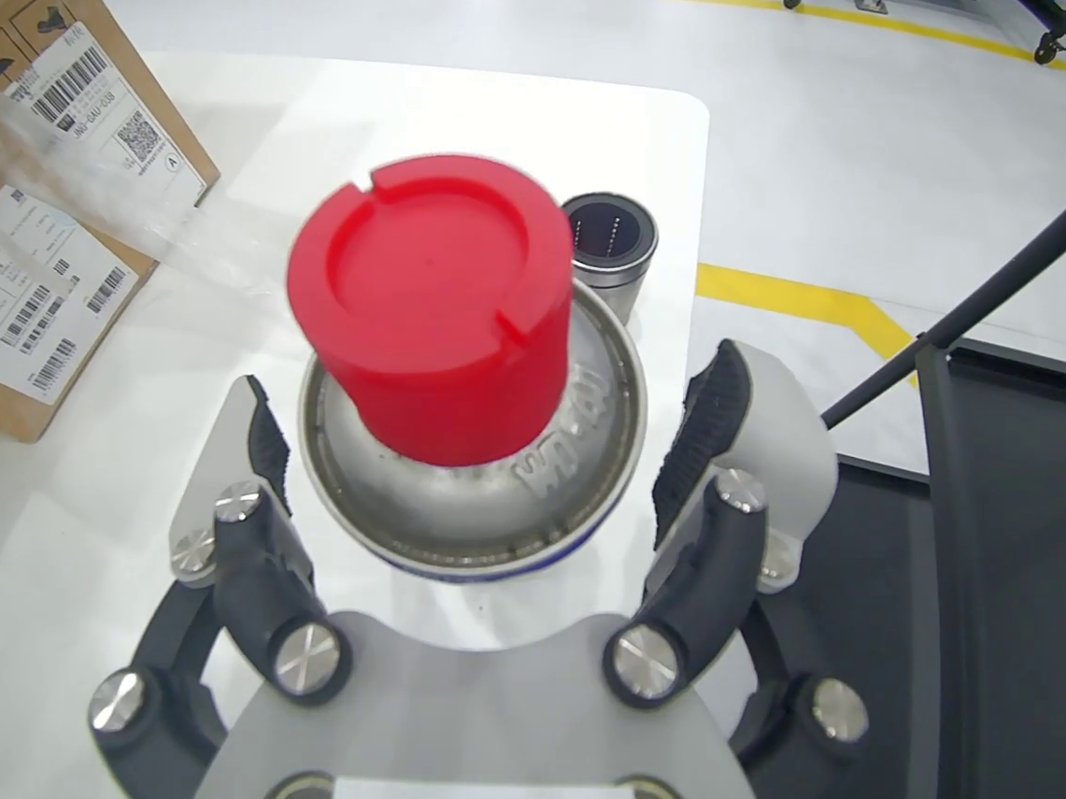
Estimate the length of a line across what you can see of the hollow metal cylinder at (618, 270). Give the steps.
Physical span ≈ 6.6 cm
Opposite edges: (604, 192), (628, 318)
Span in pixels = √((628 - 604)² + (318 - 192)²) = 128 px
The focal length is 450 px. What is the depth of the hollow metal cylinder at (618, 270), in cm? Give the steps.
Depth = focal length × physical span / span in pixels = 450 × 6.6 / 128 = 23.2 cm
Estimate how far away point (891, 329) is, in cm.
98.3
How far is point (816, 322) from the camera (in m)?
1.007
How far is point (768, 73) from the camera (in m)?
1.488
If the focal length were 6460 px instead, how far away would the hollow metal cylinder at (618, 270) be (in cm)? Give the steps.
Depth = focal length × physical span / span in pixels = 6460 × 6.6 / 128 = 333.1 cm
